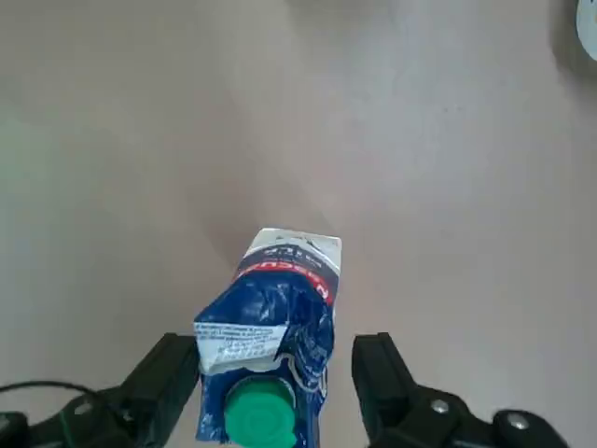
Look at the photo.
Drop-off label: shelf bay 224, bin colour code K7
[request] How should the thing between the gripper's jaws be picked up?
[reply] Gently, without squeezing it hard
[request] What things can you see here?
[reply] I can see a blue and white package with a green cap, two black gripper jaws, a dark cable and part of a white object in the top right corner.
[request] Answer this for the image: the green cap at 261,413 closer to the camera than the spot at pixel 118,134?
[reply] Yes.
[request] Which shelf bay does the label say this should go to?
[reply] The label says it should go to shelf bay 224.
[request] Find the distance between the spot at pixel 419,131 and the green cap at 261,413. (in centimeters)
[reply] A string stretched from the spot at pixel 419,131 to the green cap at 261,413 would measure 26 centimeters.
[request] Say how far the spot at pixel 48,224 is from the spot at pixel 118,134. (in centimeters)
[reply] Taking depth into account, the spot at pixel 48,224 and the spot at pixel 118,134 are 11 centimeters apart.
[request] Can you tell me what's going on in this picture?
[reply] A black two-jaw gripper is positioned around a blue and white package with a green cap, above a plain pale surface.
